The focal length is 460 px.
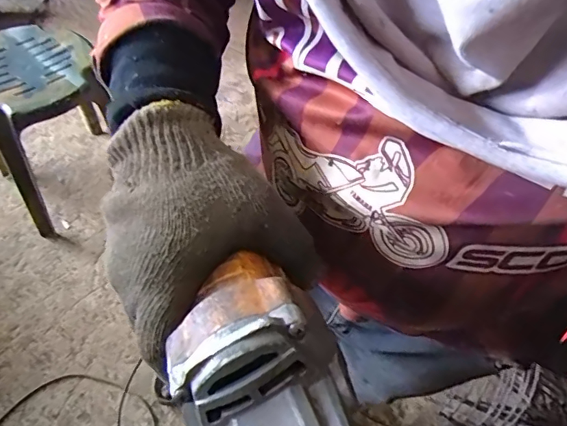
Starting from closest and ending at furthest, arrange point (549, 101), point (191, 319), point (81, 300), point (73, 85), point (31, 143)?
point (549, 101), point (191, 319), point (73, 85), point (81, 300), point (31, 143)

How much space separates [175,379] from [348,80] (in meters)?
0.16

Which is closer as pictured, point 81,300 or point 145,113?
point 145,113

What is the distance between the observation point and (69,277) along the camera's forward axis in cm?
120.6

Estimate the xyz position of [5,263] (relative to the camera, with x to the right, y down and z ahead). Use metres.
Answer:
(-0.755, 0.136, 1.209)

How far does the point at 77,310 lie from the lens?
116.1 centimetres

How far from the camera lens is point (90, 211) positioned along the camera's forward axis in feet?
4.32

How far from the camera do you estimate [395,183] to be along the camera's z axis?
23.3 cm

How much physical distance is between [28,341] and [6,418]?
173 millimetres

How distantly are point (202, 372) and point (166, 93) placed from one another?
0.473 ft

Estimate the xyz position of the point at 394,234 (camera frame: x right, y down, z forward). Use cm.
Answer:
(5.7, 1.1, 24.2)

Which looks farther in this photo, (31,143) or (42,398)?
(31,143)

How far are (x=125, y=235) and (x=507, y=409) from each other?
1073 millimetres

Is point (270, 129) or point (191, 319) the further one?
point (270, 129)

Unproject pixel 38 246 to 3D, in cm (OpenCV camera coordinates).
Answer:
(-68.3, 9.4, 124.6)

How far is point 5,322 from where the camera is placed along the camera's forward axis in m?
1.12

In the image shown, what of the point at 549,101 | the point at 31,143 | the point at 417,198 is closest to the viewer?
the point at 549,101

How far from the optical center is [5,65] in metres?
1.03

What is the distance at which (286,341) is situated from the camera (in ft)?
0.61

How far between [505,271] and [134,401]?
1.02 metres

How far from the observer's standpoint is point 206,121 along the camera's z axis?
255mm

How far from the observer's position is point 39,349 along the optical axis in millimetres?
1091

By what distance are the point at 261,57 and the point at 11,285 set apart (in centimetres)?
115.0
